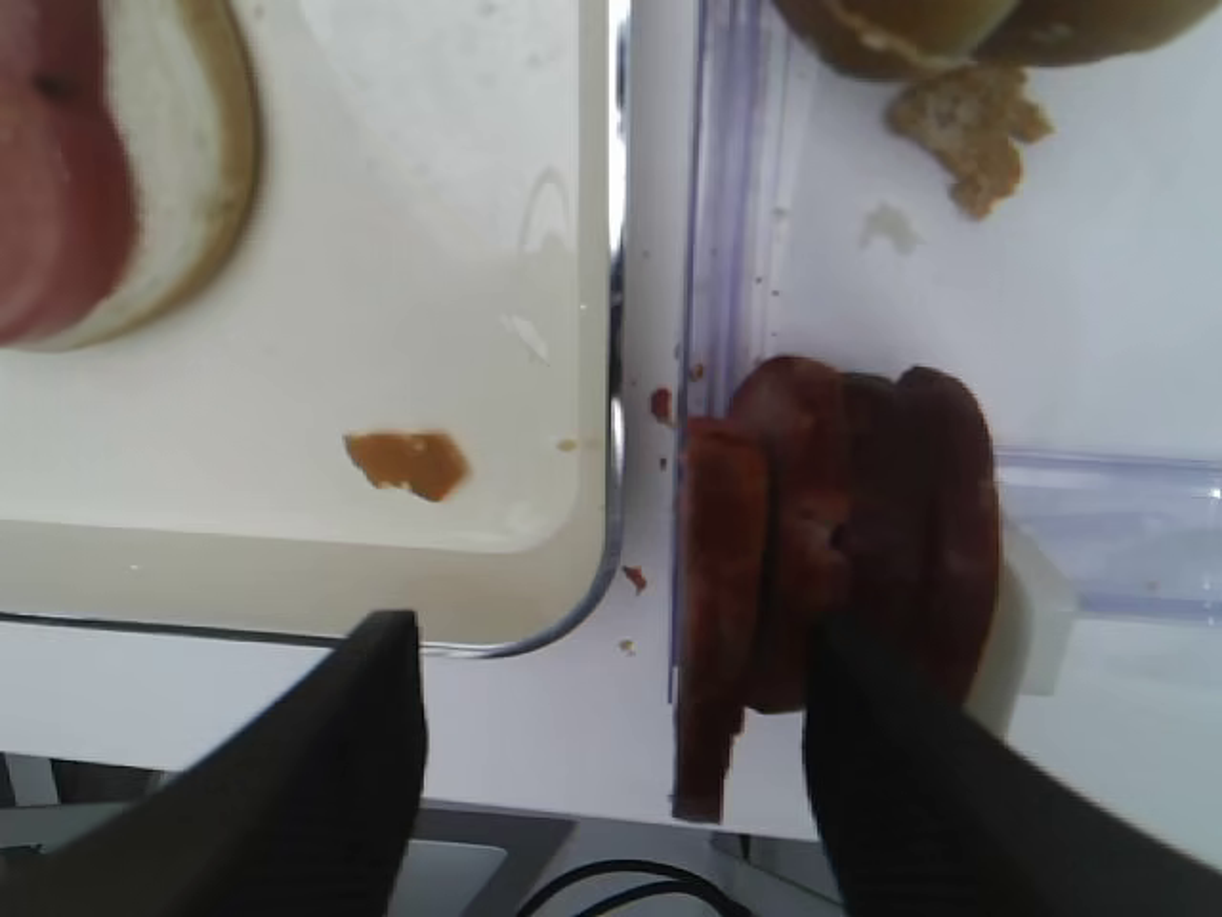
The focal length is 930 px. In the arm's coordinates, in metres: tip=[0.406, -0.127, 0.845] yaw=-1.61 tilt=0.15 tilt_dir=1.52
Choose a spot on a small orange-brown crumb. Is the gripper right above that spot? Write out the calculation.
Small orange-brown crumb: at (405, 461)
Where the gripper would land: (671, 448)
Error right in the image ≈ -0.057 m
Error up in the image ≈ -0.004 m
Image right, in the arm's axes = (cos(yaw), sin(yaw)) = (cos(-1.61), sin(-1.61)) = (-0.039, -0.999)
Image up, in the arm's axes = (-sin(yaw), cos(yaw)) = (0.999, -0.039)
Move = error right * image right + error up * image up = -0.057 * (-0.039, -0.999) + (-0.004) * (0.999, -0.039) = (-0.002, 0.057) m
Target = tip + move = (0.406, -0.127) + (-0.002, 0.057) = (0.404, -0.070) m
Distance to move = sqrt((-0.002)^2 + 0.057^2) = 0.057 m
Lined up (within 0.02 m)? 0.057 >= 0.02, so no
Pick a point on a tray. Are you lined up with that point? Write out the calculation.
Tray: at (384, 554)
Where the gripper would land: (671, 448)
Error right in the image ≈ -0.063 m
Error up in the image ≈ -0.026 m
Image right, in the arm's axes = (cos(yaw), sin(yaw)) = (cos(-1.61), sin(-1.61)) = (-0.039, -0.999)
Image up, in the arm's axes = (-sin(yaw), cos(yaw)) = (0.999, -0.039)
Move = error right * image right + error up * image up = -0.063 * (-0.039, -0.999) + (-0.026) * (0.999, -0.039) = (-0.024, 0.064) m
Target = tip + move = (0.406, -0.127) + (-0.024, 0.064) = (0.382, -0.063) m
Distance to move = sqrt((-0.024)^2 + 0.064^2) = 0.068 m
Lined up (within 0.02 m)? 0.068 >= 0.02, so no
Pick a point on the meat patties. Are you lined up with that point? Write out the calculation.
Meat patties: at (835, 560)
Where the gripper would land: (671, 448)
Error right in the image ≈ 0.028 m
Error up in the image ≈ 0.008 m (measured parallel to the ground, though from here the point appears below the landing spot)
Image right, in the arm's axes = (cos(yaw), sin(yaw)) = (cos(-1.61), sin(-1.61)) = (-0.039, -0.999)
Image up, in the arm's axes = (-sin(yaw), cos(yaw)) = (0.999, -0.039)
Move = error right * image right + error up * image up = 0.028 * (-0.039, -0.999) + 0.008 * (0.999, -0.039) = (0.007, -0.028) m
Target = tip + move = (0.406, -0.127) + (0.007, -0.028) = (0.413, -0.155) m
Distance to move = sqrt(0.007^2 + (-0.028)^2) = 0.029 m
Lined up (within 0.02 m)? 0.029 >= 0.02, so no
